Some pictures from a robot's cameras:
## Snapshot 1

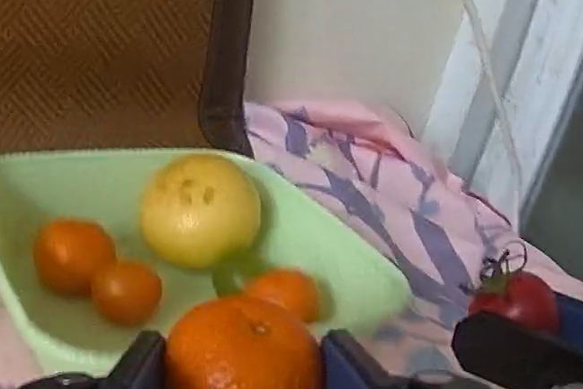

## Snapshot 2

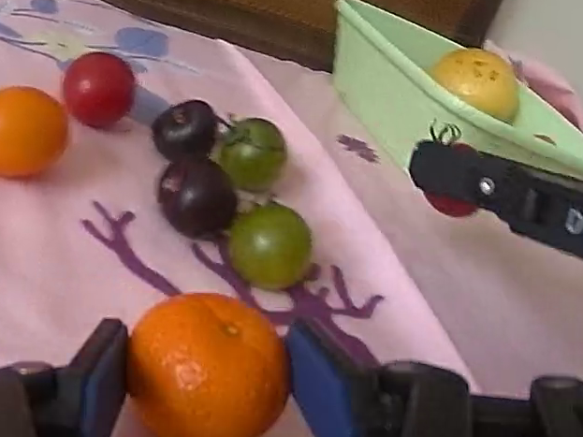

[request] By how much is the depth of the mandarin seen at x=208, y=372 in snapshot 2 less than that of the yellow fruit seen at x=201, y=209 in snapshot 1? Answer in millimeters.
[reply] 201mm
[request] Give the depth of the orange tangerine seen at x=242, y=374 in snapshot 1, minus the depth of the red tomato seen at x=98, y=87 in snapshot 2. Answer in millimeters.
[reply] -122mm
